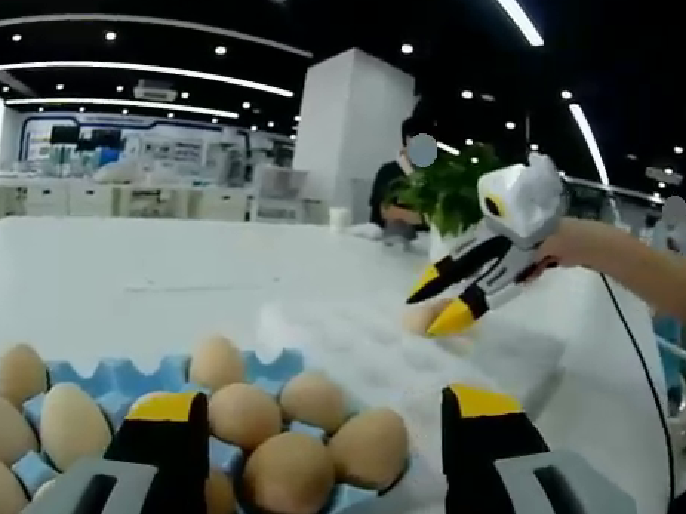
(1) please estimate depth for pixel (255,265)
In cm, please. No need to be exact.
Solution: 57 cm.
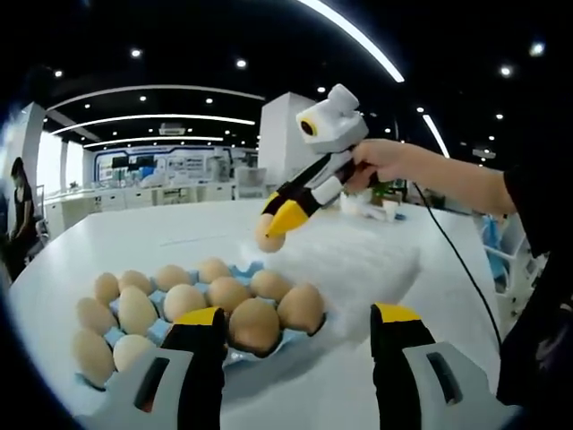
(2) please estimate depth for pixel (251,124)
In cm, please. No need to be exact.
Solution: 514 cm.
